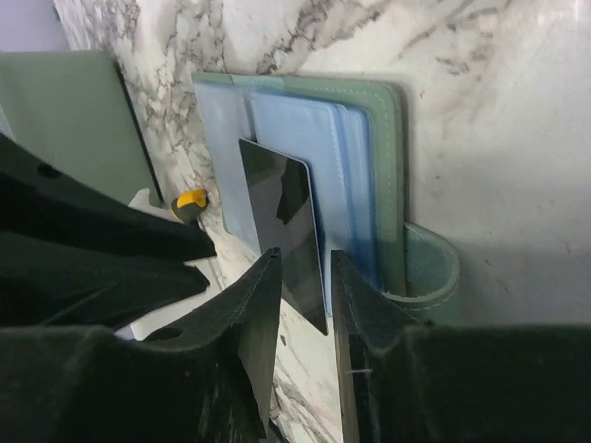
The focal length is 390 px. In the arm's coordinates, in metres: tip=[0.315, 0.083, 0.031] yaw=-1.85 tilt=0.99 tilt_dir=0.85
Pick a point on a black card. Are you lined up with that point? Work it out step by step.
Black card: at (283, 215)
Spot straight below the gripper: (325, 250)
Offset right in the image ≈ -0.029 m
Offset up in the image ≈ 0.002 m
Image right, in the arm's axes = (cos(yaw), sin(yaw)) = (cos(-1.85), sin(-1.85)) = (-0.276, -0.961)
Image up, in the arm's axes = (-sin(yaw), cos(yaw)) = (0.961, -0.276)
Move = offset right × image right + offset up × image up = -0.029 × (-0.276, -0.961) + 0.002 × (0.961, -0.276) = (0.010, 0.027) m
Goal = tip + move = (0.315, 0.083) + (0.010, 0.027) = (0.325, 0.110) m
Distance to move = √(0.010² + 0.027²) = 0.029 m
Lined up (within 0.02 m)? 0.029 ≥ 0.02, so no
